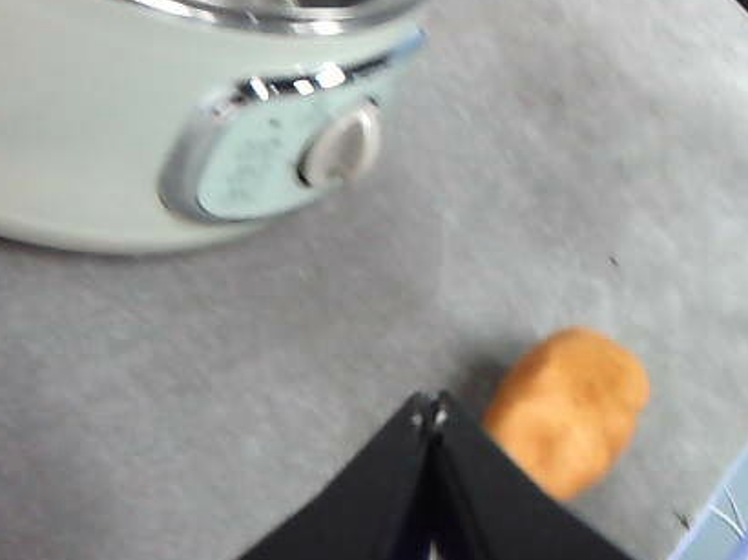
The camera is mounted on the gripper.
[request] To centre the potato by trimming the frame, which side should I trim, right or left? Format: JSON
[reply] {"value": "left"}
[request] From the camera's view, which side of the gripper, right or left, is the same side the potato is on? Format: JSON
[reply] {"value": "right"}
